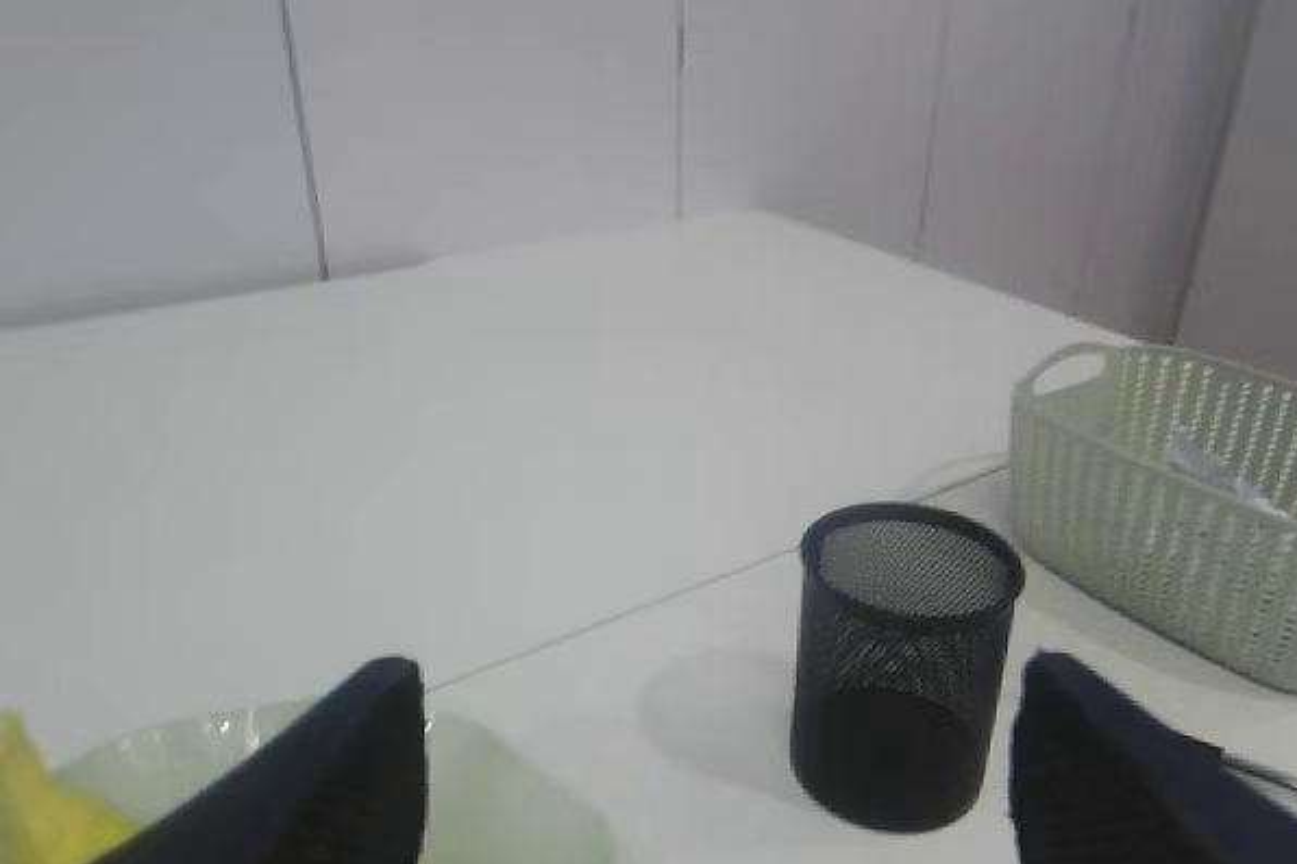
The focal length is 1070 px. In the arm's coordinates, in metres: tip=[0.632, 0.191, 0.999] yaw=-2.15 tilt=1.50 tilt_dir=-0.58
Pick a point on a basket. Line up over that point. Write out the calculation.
Basket: at (1274, 588)
Going straight down, the gripper lands: below the image
Gap right in the image ~ 0.256 m
Gap up in the image ~ 0.307 m
Image right, in the arm's axes = (cos(yaw), sin(yaw)) = (cos(-2.15), sin(-2.15)) = (-0.547, -0.837)
Image up, in the arm's axes = (-sin(yaw), cos(yaw)) = (0.837, -0.547)
Move = gap right * image right + gap up * image up = 0.256 * (-0.547, -0.837) + 0.307 * (0.837, -0.547) = (0.117, -0.382) m
Goal = tip + move = (0.632, 0.191) + (0.117, -0.382) = (0.749, -0.191) m
Distance to move = sqrt(0.117**2 + (-0.382)**2) = 0.400 m
Lined up already (within 0.02 m)? 0.400 >= 0.02, so no
